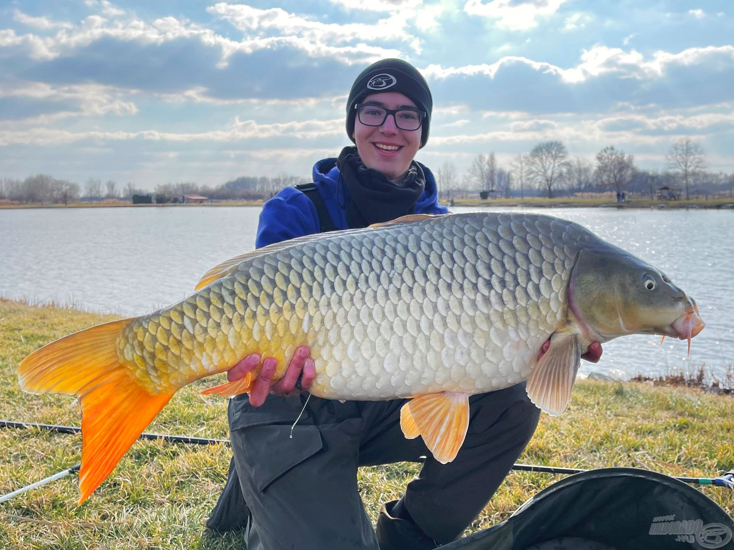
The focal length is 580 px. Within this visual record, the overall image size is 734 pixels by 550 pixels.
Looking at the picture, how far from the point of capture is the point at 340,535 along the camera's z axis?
1.38 meters

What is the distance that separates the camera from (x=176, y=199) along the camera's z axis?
59.0m

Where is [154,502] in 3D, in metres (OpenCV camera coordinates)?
(-0.67, 0.72, 1.82)

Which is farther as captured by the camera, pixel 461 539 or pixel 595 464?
pixel 595 464

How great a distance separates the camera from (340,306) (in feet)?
4.24

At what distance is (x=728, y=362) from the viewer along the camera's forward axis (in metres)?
5.32

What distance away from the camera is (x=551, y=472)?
2.02 metres

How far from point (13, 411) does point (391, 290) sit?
87.6 inches

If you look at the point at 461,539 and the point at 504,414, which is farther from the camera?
the point at 504,414

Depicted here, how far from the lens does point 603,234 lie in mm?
18500

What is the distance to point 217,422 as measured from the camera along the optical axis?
2.49 meters

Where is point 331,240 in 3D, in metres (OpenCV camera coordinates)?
(-0.08, -0.08, 1.38)

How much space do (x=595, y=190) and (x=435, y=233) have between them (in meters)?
55.5

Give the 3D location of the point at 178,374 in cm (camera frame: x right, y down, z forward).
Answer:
(-43, 23, 131)

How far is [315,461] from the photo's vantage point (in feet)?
4.81

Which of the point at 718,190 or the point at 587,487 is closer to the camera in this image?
the point at 587,487

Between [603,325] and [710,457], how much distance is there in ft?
4.15

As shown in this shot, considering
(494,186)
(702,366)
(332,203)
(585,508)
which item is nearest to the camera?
(585,508)

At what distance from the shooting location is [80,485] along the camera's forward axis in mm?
1257

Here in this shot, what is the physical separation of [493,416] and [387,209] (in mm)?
784

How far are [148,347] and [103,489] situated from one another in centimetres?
86

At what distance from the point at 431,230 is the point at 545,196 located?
55.8 metres

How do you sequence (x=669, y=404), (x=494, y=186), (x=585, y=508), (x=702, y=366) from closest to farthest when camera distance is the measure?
(x=585, y=508), (x=669, y=404), (x=702, y=366), (x=494, y=186)
